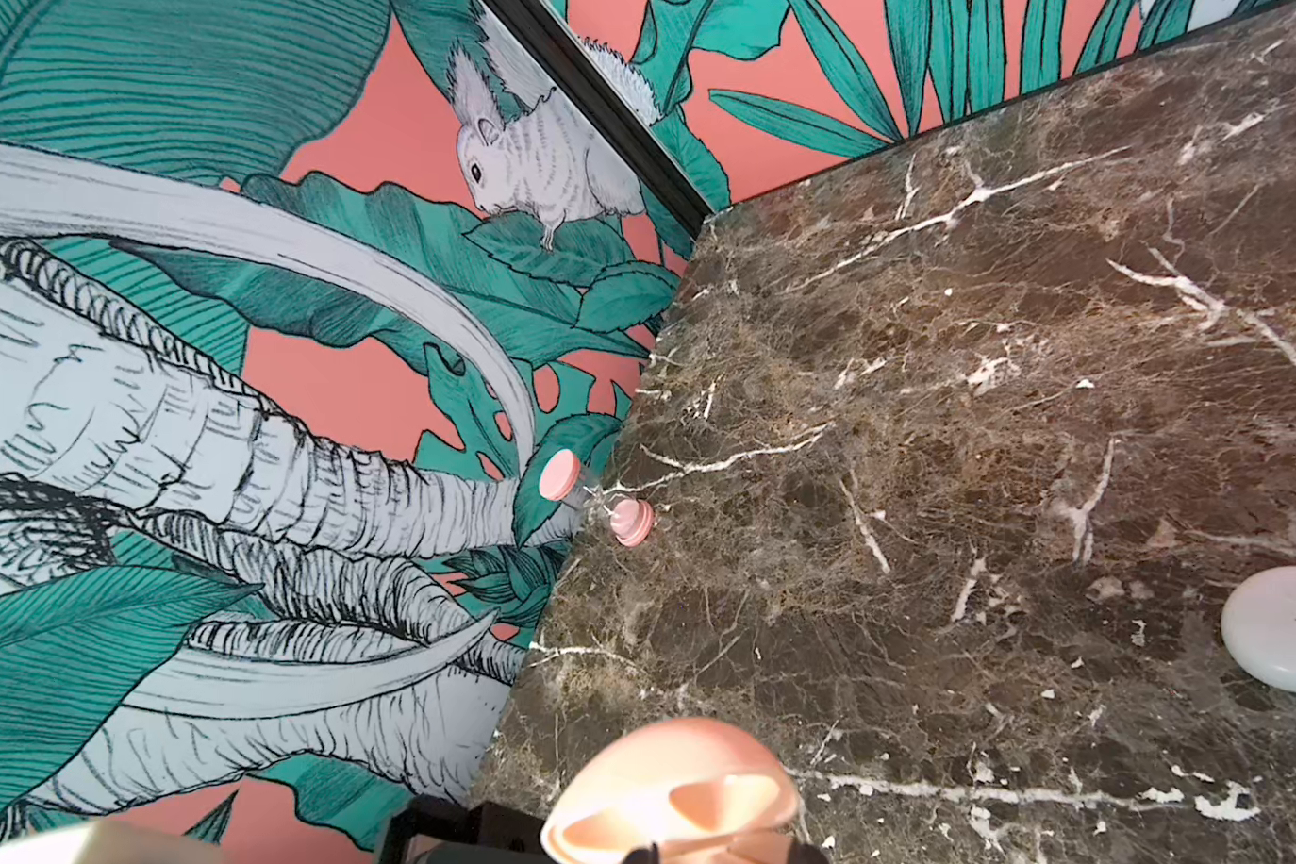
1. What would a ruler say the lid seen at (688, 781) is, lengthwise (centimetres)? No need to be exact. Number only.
4
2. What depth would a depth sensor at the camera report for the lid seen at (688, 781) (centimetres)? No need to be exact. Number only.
11
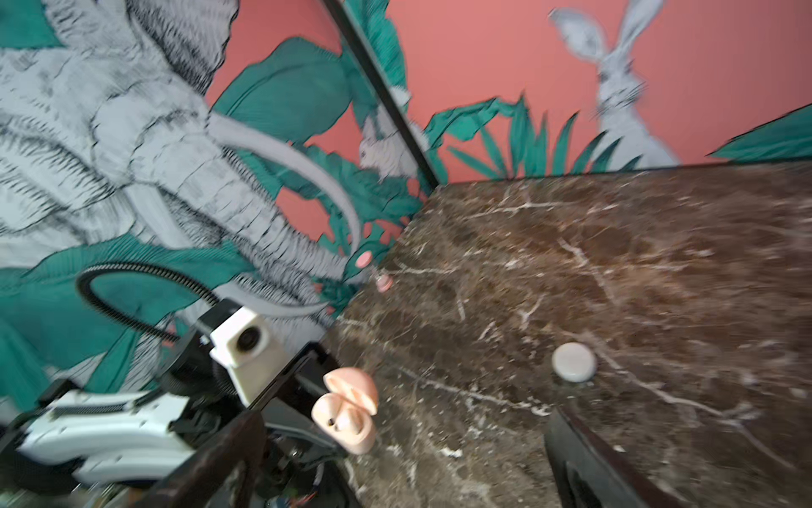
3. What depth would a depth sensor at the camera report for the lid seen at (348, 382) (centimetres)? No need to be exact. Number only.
20
